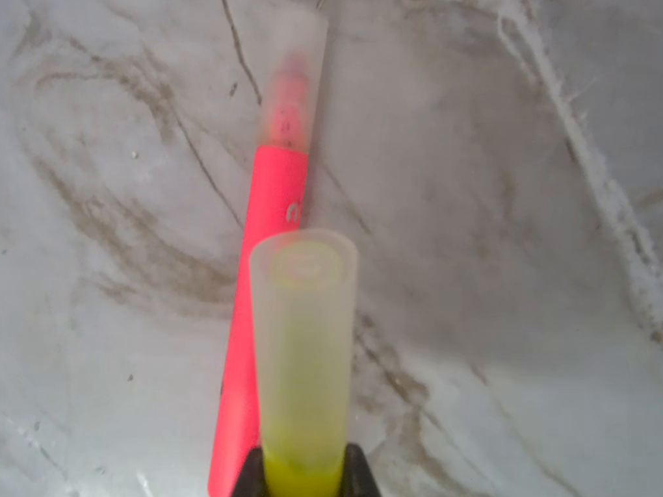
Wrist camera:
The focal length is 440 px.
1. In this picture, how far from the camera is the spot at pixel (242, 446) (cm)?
12.2
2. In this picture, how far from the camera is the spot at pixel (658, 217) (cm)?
12.5
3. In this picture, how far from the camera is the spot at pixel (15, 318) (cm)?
13.6
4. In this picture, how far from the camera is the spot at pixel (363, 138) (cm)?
12.6
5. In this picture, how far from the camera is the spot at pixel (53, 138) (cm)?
13.1
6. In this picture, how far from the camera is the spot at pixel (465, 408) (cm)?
13.1
